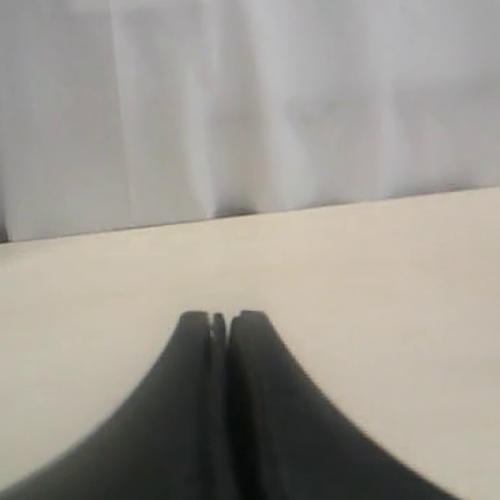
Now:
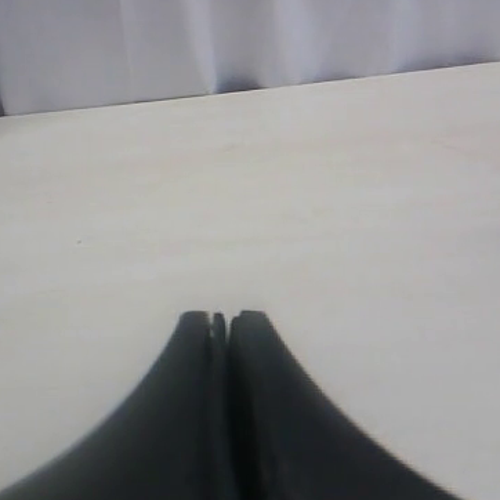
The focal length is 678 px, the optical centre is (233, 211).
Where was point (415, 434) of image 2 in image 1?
out of view
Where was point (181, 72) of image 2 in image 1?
[180, 199]
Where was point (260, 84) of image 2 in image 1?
[256, 210]
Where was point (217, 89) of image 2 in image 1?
[214, 214]
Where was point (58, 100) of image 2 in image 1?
[61, 226]
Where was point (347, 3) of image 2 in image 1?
[336, 136]
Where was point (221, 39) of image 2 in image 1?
[218, 168]
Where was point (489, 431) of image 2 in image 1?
out of view
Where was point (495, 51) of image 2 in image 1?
[478, 179]
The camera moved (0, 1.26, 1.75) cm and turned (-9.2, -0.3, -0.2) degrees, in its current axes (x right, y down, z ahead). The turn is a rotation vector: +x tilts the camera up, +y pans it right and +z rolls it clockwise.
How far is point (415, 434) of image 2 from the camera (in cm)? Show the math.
Match in image 1: out of view, so can't triangulate
Depth ≈ 32.4 cm
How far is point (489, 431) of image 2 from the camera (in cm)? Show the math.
Match in image 1: out of view, so can't triangulate
Depth ≈ 32.2 cm
